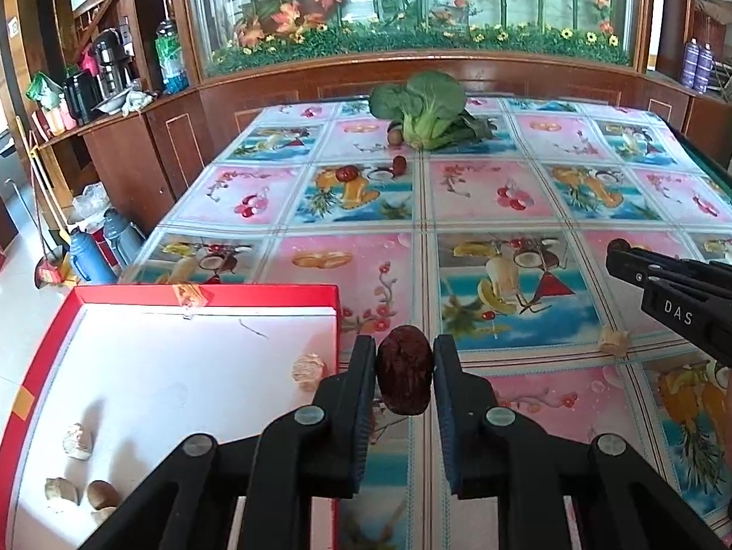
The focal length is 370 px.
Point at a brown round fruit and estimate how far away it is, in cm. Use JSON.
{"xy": [403, 361], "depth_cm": 11.2}
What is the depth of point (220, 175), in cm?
43.5
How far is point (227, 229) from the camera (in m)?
0.36
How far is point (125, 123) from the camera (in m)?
1.06
